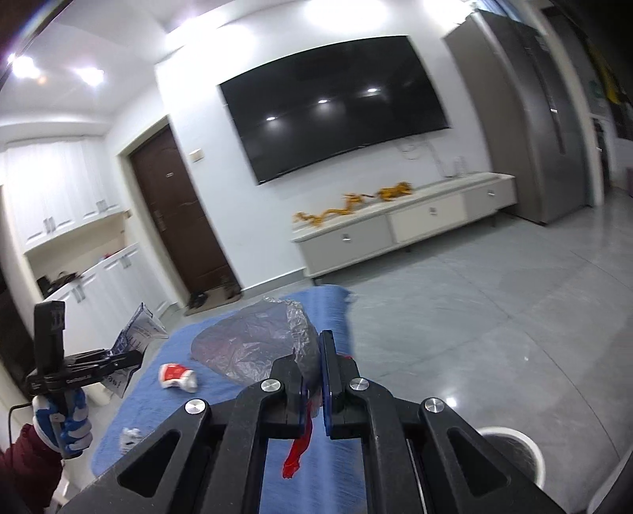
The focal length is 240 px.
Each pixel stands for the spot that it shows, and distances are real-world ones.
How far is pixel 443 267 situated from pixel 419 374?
81.6 cm

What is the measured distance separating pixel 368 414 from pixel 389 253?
1854mm

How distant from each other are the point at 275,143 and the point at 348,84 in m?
0.692

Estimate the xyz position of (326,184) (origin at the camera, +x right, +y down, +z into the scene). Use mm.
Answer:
(96, -655, 1665)

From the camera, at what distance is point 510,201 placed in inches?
55.15

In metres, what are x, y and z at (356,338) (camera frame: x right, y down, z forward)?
(0.205, 0.294, 1.111)

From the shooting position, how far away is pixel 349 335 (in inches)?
18.52

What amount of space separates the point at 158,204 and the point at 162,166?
17.05 inches

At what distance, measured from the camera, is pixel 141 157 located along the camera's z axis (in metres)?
2.008

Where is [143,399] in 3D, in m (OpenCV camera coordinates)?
(-0.418, 0.304, 0.434)

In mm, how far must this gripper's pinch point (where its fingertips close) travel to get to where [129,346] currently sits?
254

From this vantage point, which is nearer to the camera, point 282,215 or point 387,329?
point 387,329

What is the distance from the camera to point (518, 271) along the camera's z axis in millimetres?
985

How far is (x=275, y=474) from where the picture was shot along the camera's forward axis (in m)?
0.221

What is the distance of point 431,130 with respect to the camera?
1422 mm

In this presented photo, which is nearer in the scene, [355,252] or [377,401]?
[377,401]

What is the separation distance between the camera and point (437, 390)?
27.07 inches

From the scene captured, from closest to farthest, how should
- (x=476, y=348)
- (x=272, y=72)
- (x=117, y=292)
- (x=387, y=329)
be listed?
(x=476, y=348) < (x=387, y=329) < (x=272, y=72) < (x=117, y=292)

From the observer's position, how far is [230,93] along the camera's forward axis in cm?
130.0

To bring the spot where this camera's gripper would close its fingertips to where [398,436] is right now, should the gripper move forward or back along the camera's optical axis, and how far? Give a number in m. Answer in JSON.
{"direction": "back", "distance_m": 0.073}

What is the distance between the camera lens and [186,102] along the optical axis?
4.453 ft

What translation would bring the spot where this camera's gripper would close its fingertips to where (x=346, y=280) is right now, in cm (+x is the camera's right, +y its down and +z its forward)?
(23.1, -0.7, 155.0)

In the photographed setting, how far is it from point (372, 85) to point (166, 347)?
1.926 metres

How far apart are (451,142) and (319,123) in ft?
3.513

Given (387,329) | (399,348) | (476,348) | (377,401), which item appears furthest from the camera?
(387,329)

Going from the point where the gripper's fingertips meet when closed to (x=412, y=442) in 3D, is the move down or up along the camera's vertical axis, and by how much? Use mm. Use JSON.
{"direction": "down", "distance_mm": 21}

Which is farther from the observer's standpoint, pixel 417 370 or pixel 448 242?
pixel 448 242
